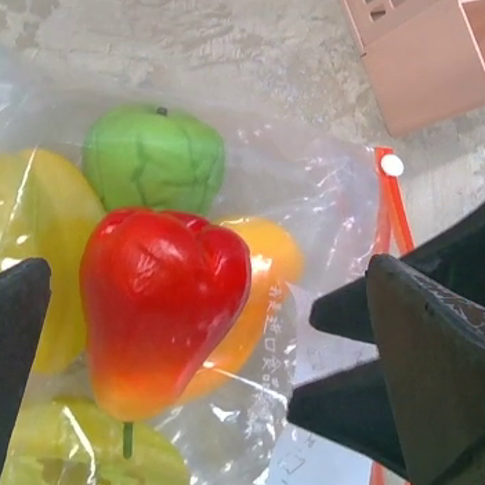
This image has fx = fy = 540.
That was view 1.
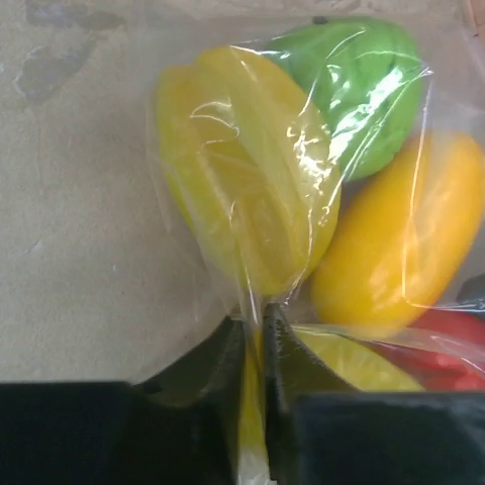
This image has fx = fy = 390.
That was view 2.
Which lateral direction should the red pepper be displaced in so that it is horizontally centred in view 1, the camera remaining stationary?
right
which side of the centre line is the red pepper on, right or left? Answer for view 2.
right
